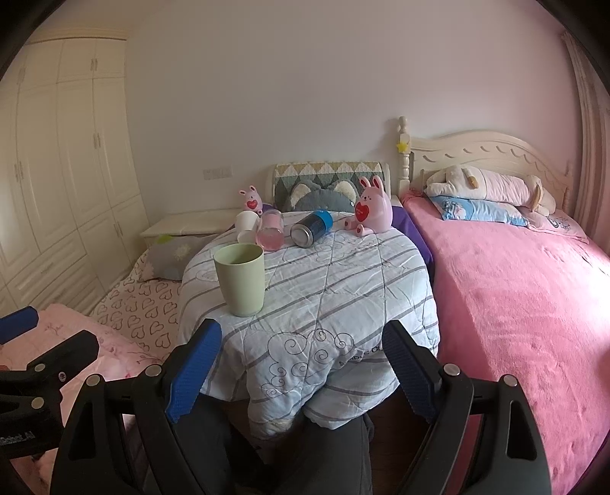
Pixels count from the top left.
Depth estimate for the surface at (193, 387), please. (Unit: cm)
The depth is 7.8 cm.
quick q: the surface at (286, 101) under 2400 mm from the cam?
yes
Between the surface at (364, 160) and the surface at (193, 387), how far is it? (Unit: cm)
About 152.1 cm.
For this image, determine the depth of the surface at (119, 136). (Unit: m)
Maybe 1.413 m.
